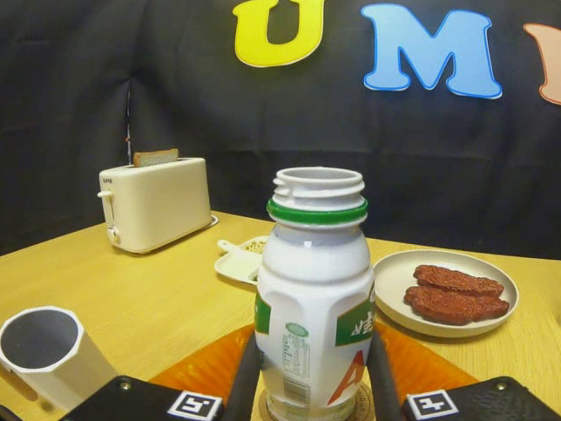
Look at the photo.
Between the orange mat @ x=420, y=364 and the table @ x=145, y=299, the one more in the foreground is the orange mat.
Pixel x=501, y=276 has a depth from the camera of 30 cm.
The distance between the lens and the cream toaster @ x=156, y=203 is 47 cm.
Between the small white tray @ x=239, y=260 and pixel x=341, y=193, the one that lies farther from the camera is the small white tray @ x=239, y=260.
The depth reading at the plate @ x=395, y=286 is 34 cm.
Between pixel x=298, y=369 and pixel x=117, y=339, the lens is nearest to pixel x=298, y=369.
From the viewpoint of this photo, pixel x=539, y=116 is 43 cm away.
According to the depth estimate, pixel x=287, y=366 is 10 cm from the camera.
